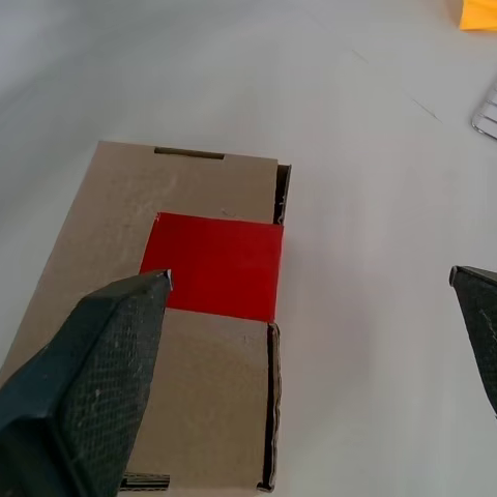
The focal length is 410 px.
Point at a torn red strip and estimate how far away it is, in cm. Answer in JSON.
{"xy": [223, 263], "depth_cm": 16.3}
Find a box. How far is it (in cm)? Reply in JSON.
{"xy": [206, 439], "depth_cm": 12.5}
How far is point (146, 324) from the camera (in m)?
0.086
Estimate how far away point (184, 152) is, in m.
0.201
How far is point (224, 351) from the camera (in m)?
0.142
